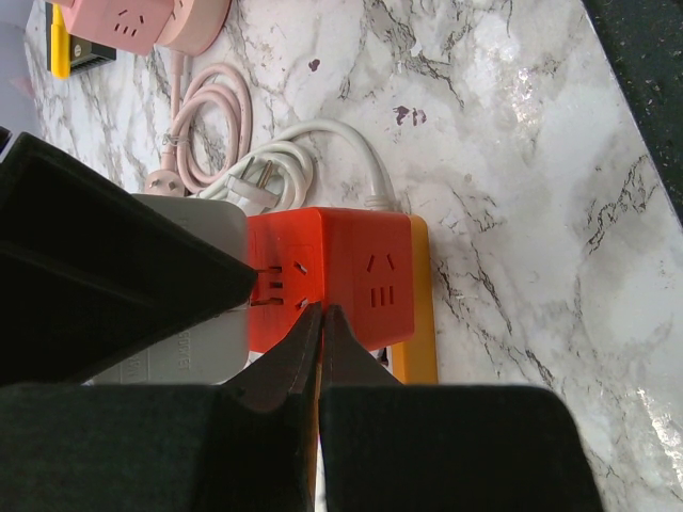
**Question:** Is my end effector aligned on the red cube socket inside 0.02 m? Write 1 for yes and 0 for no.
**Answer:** 1

